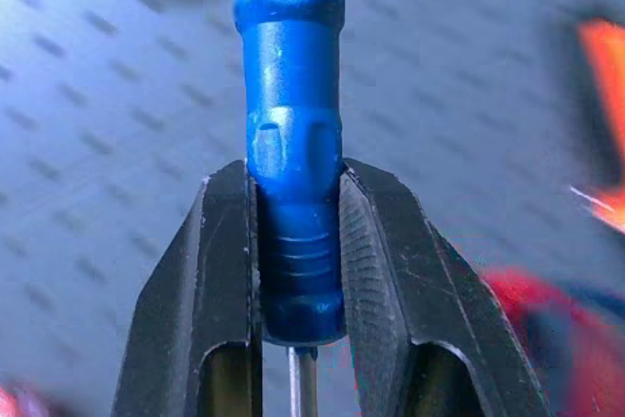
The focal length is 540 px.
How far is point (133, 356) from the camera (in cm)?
6.1
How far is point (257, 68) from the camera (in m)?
0.099
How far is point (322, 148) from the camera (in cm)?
9.3
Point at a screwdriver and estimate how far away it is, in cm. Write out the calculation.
Position in the image: (290, 4)
Edge pixels: (248, 154), (340, 154)
Apparent span = 340 - 248 = 92 px
Real span ≈ 1.6 cm
Depth = focal length * real span / apparent span = 540 * 1.6 / 92 = 9.4 cm
